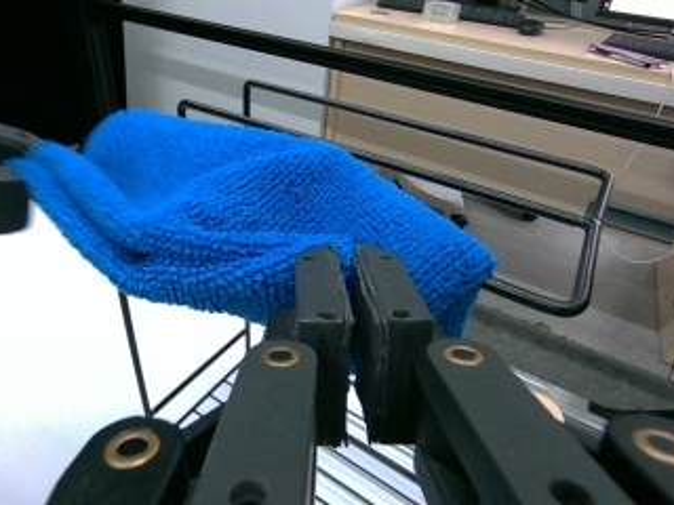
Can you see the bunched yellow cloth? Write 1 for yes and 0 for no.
0

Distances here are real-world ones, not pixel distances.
Judging from the image, how far is point x=519, y=274 from point x=460, y=268?
1.60 metres

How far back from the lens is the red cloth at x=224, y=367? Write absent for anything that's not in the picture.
absent

I'm trying to tell which is farther from the camera, point x=546, y=377 or point x=140, y=243.
point x=546, y=377

Point to the cloth, then give the depth in m. Write absent for anything that's not in the picture.
x=258, y=221, 0.13 metres

